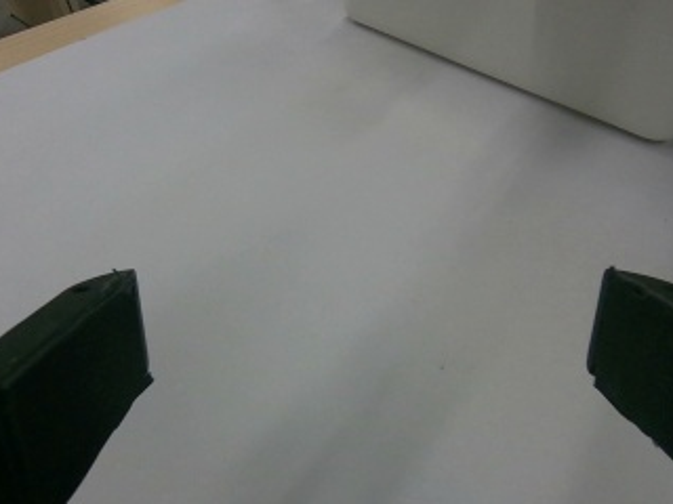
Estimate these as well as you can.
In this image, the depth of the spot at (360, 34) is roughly 37 centimetres.
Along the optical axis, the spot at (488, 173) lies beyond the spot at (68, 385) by 21 centimetres.
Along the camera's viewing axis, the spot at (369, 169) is 27 centimetres out.
